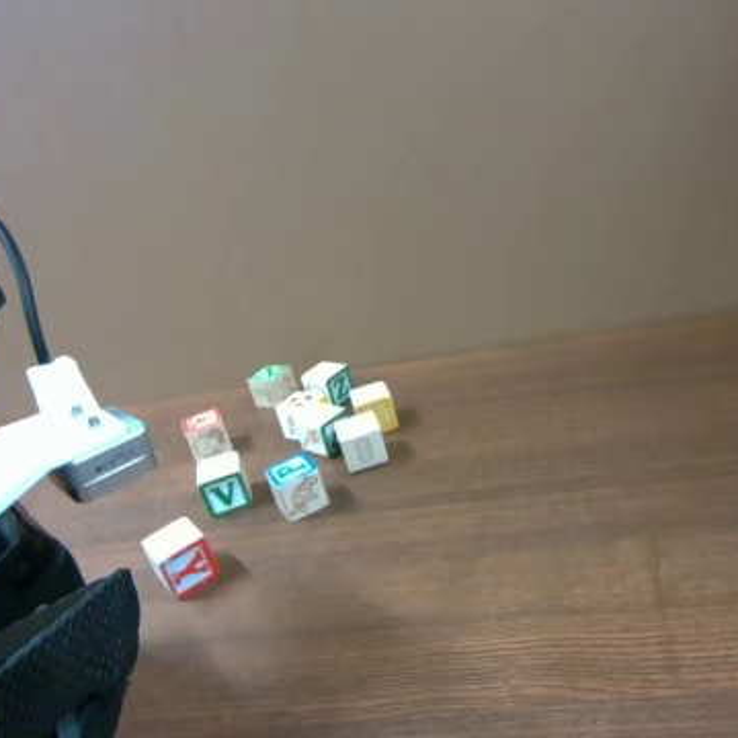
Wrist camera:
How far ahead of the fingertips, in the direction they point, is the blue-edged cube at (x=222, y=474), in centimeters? Looks like 30.8 centimeters.
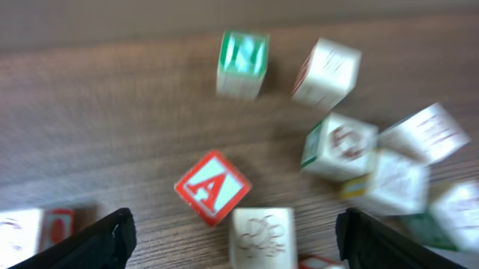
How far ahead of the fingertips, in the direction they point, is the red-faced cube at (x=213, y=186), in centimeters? Looks like 3.4 centimeters.
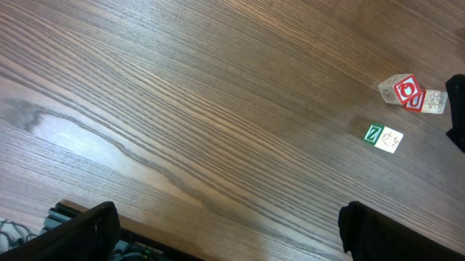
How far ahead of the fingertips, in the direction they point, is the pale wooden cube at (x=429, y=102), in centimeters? Looks like 22.1 centimeters.
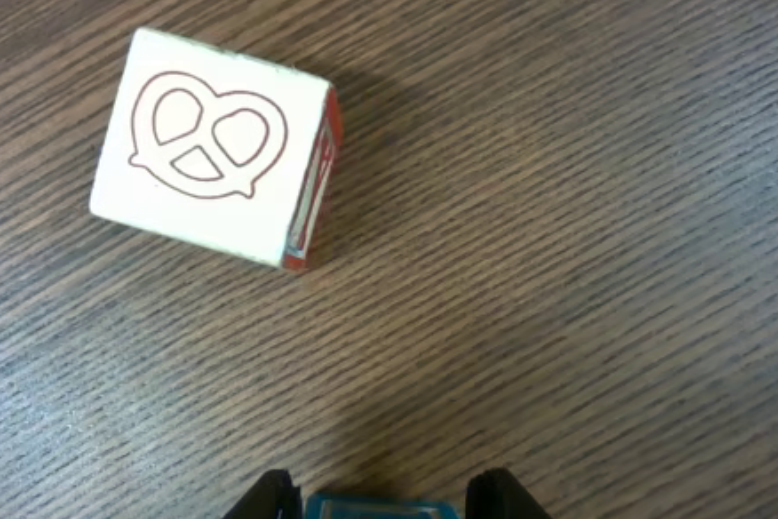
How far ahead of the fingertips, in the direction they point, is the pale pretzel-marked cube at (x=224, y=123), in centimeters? Looks like 1.8 centimeters.
